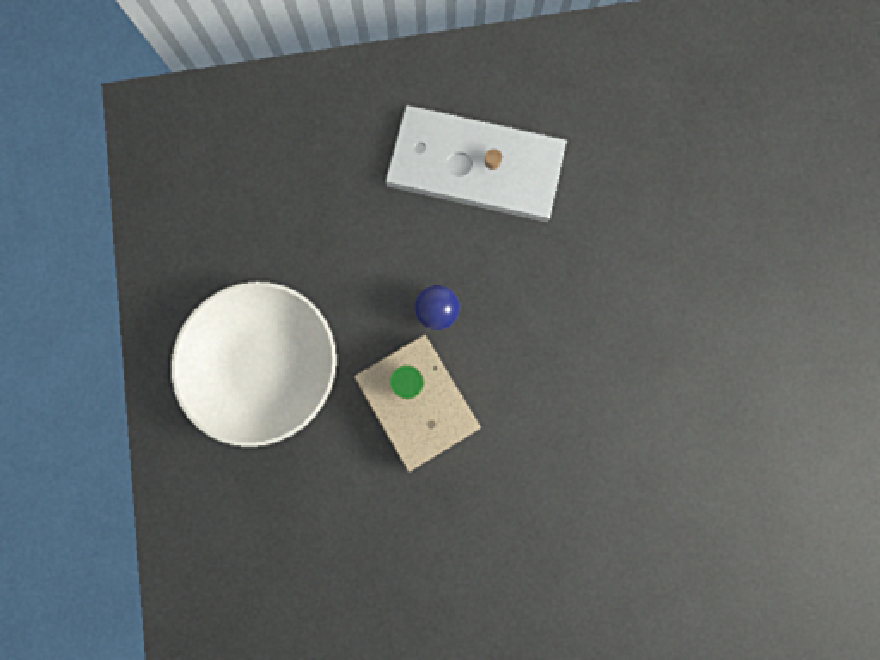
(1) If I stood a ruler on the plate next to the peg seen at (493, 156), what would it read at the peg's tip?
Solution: ~1.1 centimetres
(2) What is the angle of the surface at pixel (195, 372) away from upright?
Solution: ~44°
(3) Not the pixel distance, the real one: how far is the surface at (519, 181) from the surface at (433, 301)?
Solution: ~14.7 centimetres
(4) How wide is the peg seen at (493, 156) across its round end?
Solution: ~1.6 centimetres
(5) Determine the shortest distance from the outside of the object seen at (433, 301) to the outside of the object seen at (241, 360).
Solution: ~7.5 centimetres
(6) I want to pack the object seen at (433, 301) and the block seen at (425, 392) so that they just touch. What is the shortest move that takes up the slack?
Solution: ~0.7 centimetres
